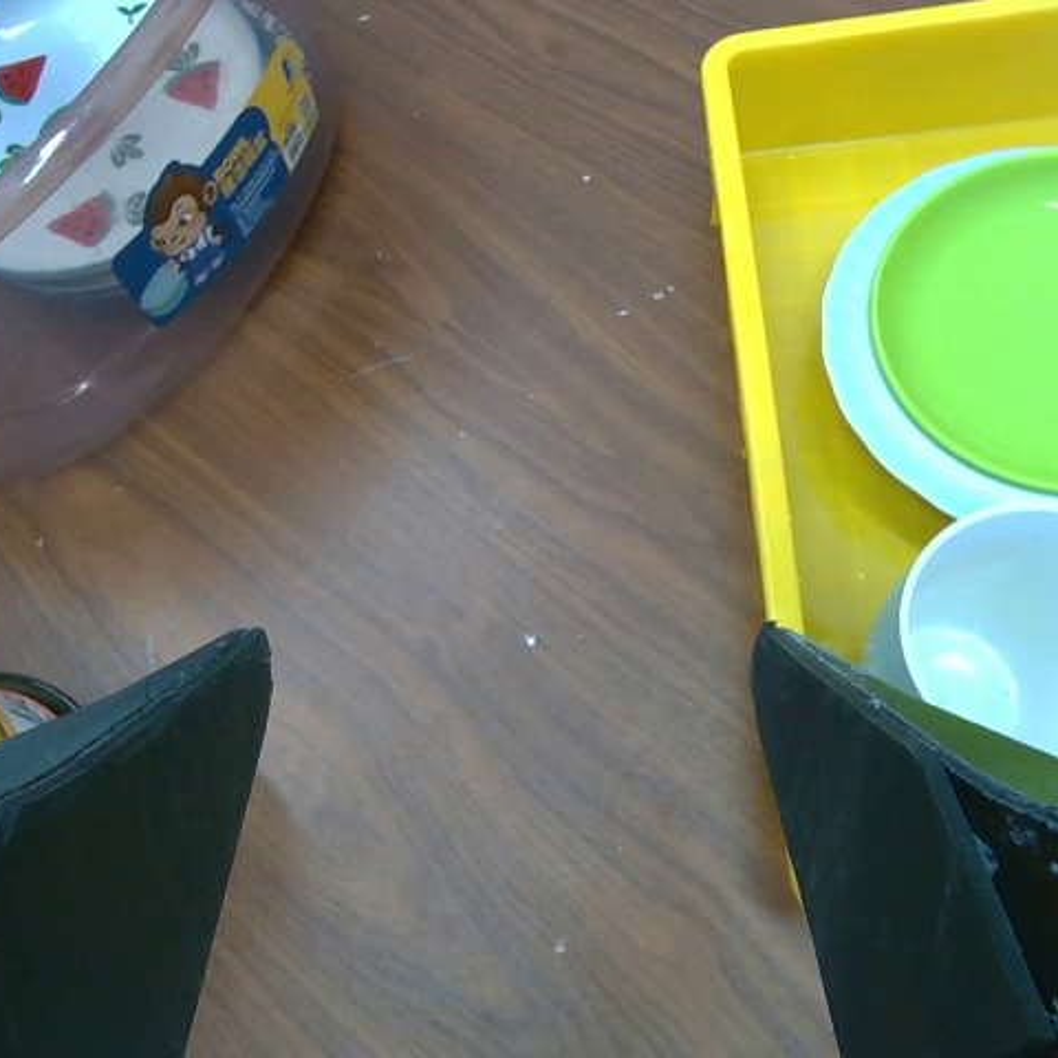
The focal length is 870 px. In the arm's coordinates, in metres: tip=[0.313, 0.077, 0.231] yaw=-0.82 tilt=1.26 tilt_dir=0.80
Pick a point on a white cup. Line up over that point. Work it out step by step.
White cup: at (1039, 622)
Where the gripper would land: (595, 782)
Error right in the picture ≈ 0.159 m
Error up in the picture ≈ 0.046 m
Picture right, in the arm's axes = (cos(yaw), sin(yaw)) = (cos(-0.82), sin(-0.82)) = (0.682, -0.731)
Picture up, in the arm's axes = (-sin(yaw), cos(yaw)) = (0.731, 0.682)
Move = error right × picture right + error up × picture up = 0.159 × (0.682, -0.731) + 0.046 × (0.731, 0.682) = (0.142, -0.085) m
Goal = tip + move = (0.313, 0.077) + (0.142, -0.085) = (0.455, -0.008) m
Distance to move = √(0.142² + (-0.085)²) = 0.165 m
Lined up already (within 0.02 m)? 0.165 ≥ 0.02, so no
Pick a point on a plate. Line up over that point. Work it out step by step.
Plate: at (1039, 287)
Where the gripper would land: (595, 782)
Error right in the picture ≈ 0.190 m
Error up in the picture ≈ 0.186 m
Picture right, in the arm's axes = (cos(yaw), sin(yaw)) = (cos(-0.82), sin(-0.82)) = (0.682, -0.731)
Picture up, in the arm's axes = (-sin(yaw), cos(yaw)) = (0.731, 0.682)
Move = error right × picture right + error up × picture up = 0.190 × (0.682, -0.731) + 0.186 × (0.731, 0.682) = (0.266, -0.012) m
Goal = tip + move = (0.313, 0.077) + (0.266, -0.012) = (0.579, 0.065) m
Distance to move = √(0.266² + (-0.012)²) = 0.266 m
Lined up already (within 0.02 m)? 0.266 ≥ 0.02, so no
